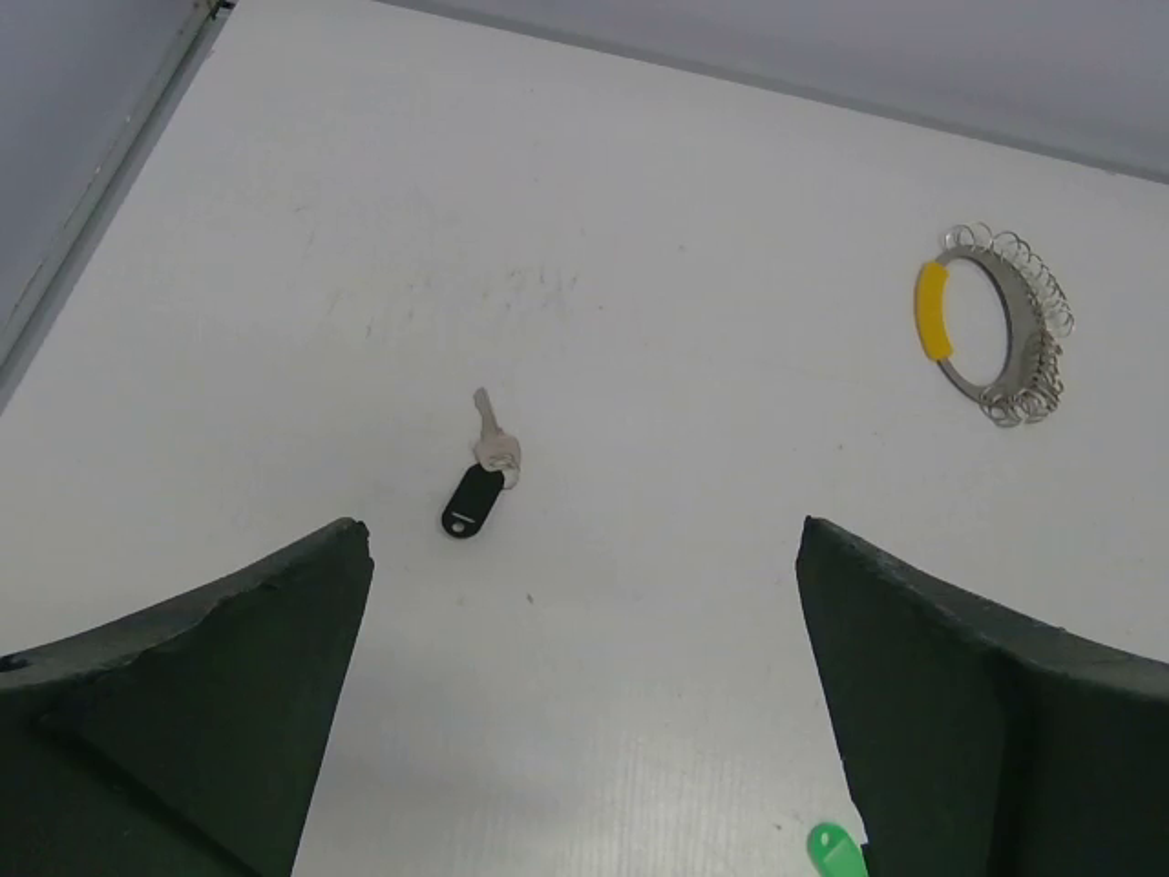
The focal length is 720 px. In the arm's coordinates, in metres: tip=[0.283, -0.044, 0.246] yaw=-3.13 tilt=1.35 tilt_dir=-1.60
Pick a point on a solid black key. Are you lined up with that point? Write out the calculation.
Solid black key: pixel (479, 479)
Where the gripper would land, going straight down: (511, 687)
Offset right in the picture: about -0.024 m
Offset up in the picture: about 0.105 m
Picture right, in the arm's axes = (cos(yaw), sin(yaw)) = (cos(-3.13), sin(-3.13)) = (-1.000, -0.012)
Picture up, in the arm's axes = (-sin(yaw), cos(yaw)) = (0.012, -1.000)
Move = offset right * picture right + offset up * picture up = -0.024 * (-1.000, -0.012) + 0.105 * (0.012, -1.000) = (0.025, -0.105) m
New position = tip + move = (0.283, -0.044) + (0.025, -0.105) = (0.308, -0.149) m
Length of the move = sqrt(0.025^2 + (-0.105)^2) = 0.108 m
Lined up (within 0.02 m)? 0.108 >= 0.02, so no
